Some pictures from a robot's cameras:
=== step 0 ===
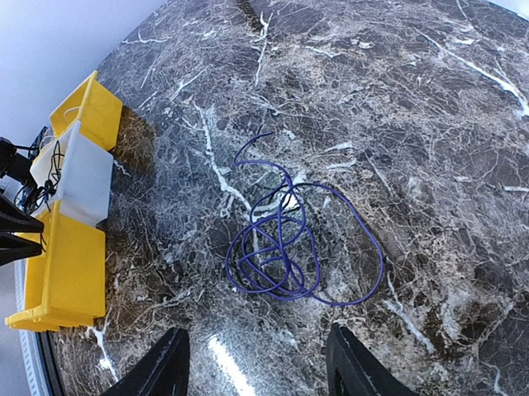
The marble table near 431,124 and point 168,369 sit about 22.9cm from each other.
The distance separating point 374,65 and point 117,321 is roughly 36.1cm.
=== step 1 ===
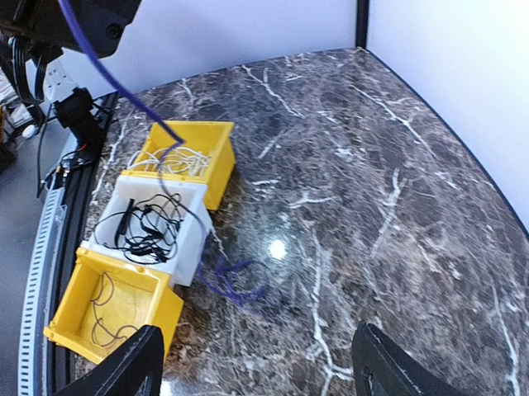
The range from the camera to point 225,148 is 41.2cm.
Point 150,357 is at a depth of 8.4cm.
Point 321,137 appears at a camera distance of 48.3cm.
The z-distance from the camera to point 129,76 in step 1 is 69.2cm.
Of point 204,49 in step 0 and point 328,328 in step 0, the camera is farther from point 204,49 in step 0.
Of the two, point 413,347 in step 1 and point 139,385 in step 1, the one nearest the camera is point 139,385 in step 1.
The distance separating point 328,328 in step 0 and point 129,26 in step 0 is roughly 83.5cm.
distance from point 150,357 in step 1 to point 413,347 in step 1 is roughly 30.7cm
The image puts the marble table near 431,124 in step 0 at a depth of 18.8cm.
